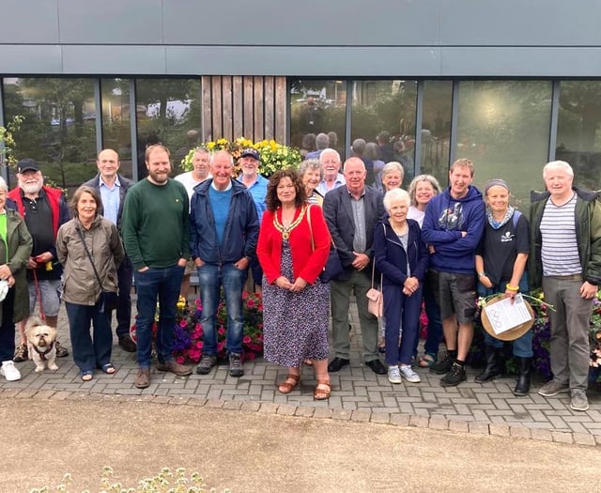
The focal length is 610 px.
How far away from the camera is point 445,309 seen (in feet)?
18.1

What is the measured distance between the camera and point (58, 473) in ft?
13.0

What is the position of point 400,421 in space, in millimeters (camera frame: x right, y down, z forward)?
(772, 1348, 4746)

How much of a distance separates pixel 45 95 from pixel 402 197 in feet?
18.7

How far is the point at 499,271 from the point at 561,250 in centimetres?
53

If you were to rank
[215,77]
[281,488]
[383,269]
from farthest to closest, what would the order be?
[215,77]
[383,269]
[281,488]

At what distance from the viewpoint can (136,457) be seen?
416 cm

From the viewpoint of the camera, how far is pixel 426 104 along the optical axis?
8477 millimetres

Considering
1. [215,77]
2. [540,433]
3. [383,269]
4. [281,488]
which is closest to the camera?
[281,488]

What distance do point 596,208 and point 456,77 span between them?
399 cm

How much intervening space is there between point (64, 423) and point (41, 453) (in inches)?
17.8

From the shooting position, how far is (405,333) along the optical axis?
18.2ft

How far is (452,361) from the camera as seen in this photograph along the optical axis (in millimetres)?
5719

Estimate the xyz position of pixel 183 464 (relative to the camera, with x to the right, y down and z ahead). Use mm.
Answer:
(-775, 1444, 4074)

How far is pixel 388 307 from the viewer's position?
216 inches

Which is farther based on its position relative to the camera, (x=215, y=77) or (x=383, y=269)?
(x=215, y=77)

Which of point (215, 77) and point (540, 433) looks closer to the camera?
point (540, 433)

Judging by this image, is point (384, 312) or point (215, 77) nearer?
point (384, 312)

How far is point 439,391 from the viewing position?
5.35 metres

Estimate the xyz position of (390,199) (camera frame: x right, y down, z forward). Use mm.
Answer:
(780, -408, 5348)

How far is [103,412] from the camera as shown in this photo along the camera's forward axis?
4887 millimetres

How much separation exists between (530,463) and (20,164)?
489 centimetres

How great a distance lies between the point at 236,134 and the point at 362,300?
361 centimetres
